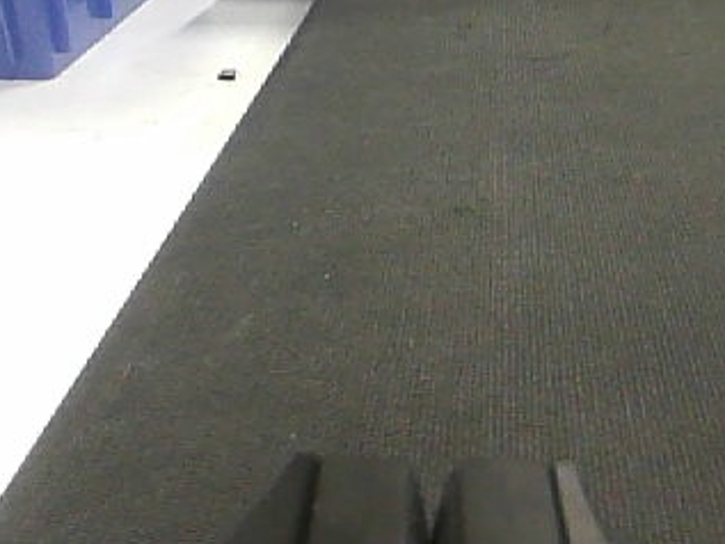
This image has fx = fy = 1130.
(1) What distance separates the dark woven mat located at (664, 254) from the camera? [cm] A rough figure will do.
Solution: 47cm, roughly.
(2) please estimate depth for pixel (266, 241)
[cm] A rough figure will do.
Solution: Somewhere near 51cm.
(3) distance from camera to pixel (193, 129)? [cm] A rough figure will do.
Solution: 68cm or so.
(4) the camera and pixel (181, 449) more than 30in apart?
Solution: No.
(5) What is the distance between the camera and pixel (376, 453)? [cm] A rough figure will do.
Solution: Pixel (376, 453) sits about 36cm away.
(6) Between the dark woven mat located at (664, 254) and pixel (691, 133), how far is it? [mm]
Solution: Estimated: 149mm.
